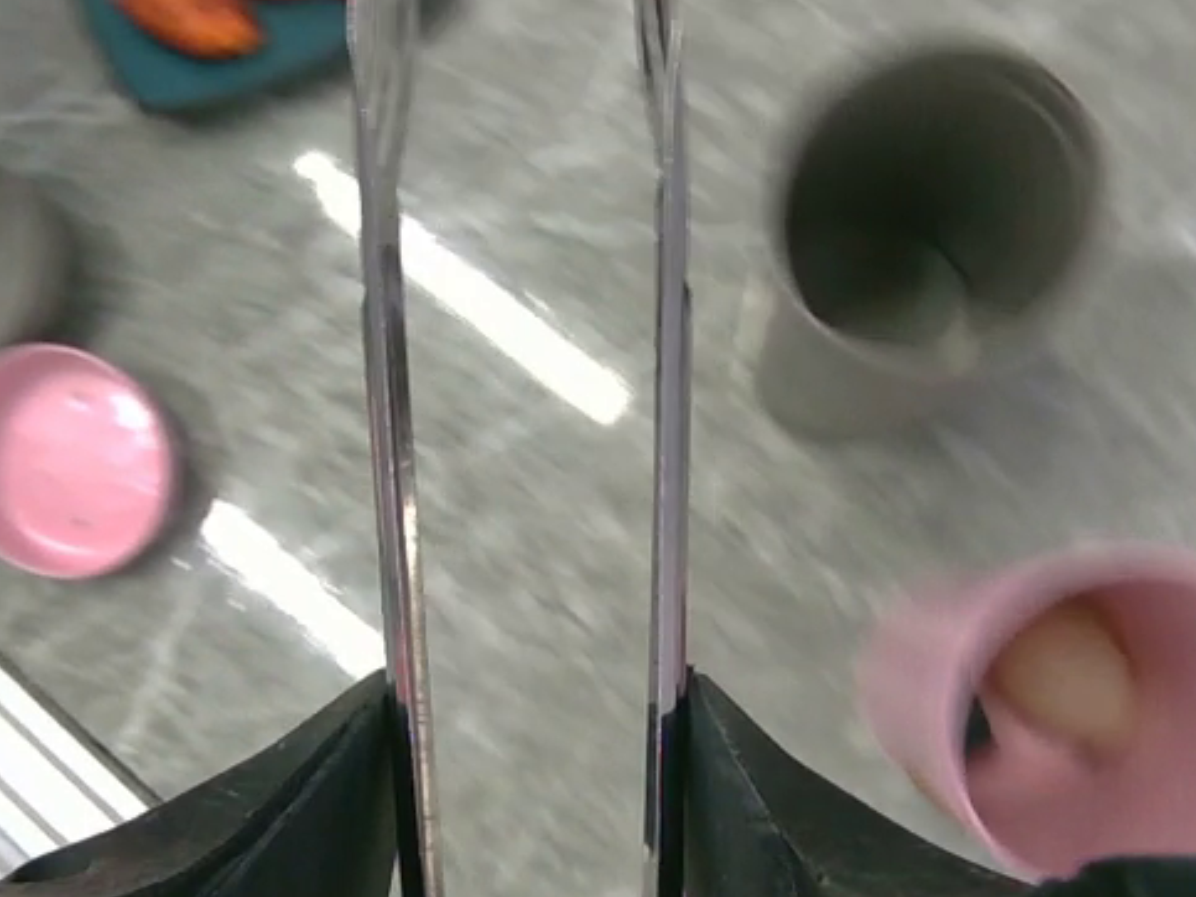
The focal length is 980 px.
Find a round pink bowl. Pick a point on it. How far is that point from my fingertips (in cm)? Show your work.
Where the fingertips would meet: at (538, 691), depth ≈ 14.9 cm
Round pink bowl: at (55, 439), depth ≈ 48.8 cm
Forward = object depth - fingertip depth = 48.8 - 14.9 = 33.9 cm
Right of the fingertips ≈ -25.6 cm
Down from the fingertips ≈ -8.4 cm
Total distance = sqrt(forward^2 + right^2 + down^2) = sqrt(33.9^2 + (-25.6)^2 + (-8.4)^2) = 43.3 cm
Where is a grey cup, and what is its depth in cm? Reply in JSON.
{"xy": [937, 189], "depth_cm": 38.8}
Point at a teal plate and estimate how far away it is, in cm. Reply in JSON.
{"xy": [303, 28], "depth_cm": 47.2}
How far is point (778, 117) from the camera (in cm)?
45.8
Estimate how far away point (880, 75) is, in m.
0.312
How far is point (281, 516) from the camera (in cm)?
48.4
